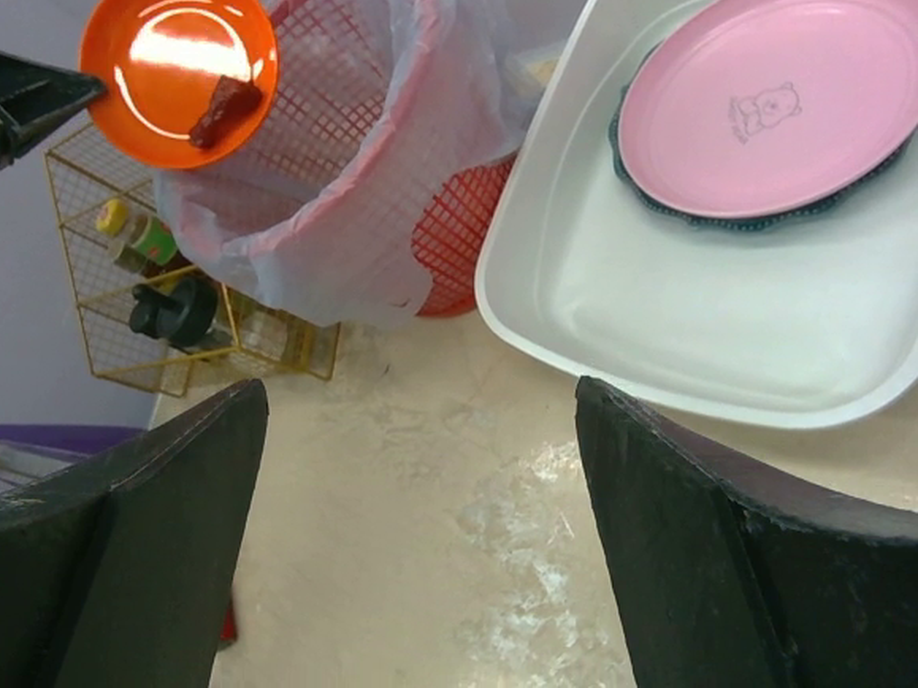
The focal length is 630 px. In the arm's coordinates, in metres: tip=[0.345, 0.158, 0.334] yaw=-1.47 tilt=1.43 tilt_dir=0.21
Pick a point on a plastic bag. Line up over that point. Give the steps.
Plastic bag: at (395, 100)
Going straight down, the gripper lands at: (737, 555)
Gap right in the picture ≈ -0.077 m
Gap up in the picture ≈ 0.224 m
Picture right, in the arm's axes = (cos(yaw), sin(yaw)) = (cos(-1.47), sin(-1.47)) = (0.101, -0.995)
Picture up, in the arm's axes = (-sin(yaw), cos(yaw)) = (0.995, 0.101)
Move = gap right × picture right + gap up × picture up = -0.077 × (0.101, -0.995) + 0.224 × (0.995, 0.101) = (0.215, 0.099) m
Goal = tip + move = (0.345, 0.158) + (0.215, 0.099) = (0.560, 0.257) m
Length of the move = √(0.215² + 0.099²) = 0.237 m
Already lined up (within 0.02 m)? 0.237 ≥ 0.02, so no
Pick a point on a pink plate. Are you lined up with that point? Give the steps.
Pink plate: at (782, 92)
Going straight down, the gripper lands at: (737, 555)
Gap right in the picture ≈ 0.107 m
Gap up in the picture ≈ 0.291 m
Picture right, in the arm's axes = (cos(yaw), sin(yaw)) = (cos(-1.47), sin(-1.47)) = (0.101, -0.995)
Picture up, in the arm's axes = (-sin(yaw), cos(yaw)) = (0.995, 0.101)
Move = gap right × picture right + gap up × picture up = 0.107 × (0.101, -0.995) + 0.291 × (0.995, 0.101) = (0.300, -0.077) m
Goal = tip + move = (0.345, 0.158) + (0.300, -0.077) = (0.645, 0.081) m
Length of the move = √(0.300² + (-0.077)²) = 0.310 m
Lined up (within 0.02 m)? 0.310 ≥ 0.02, so no
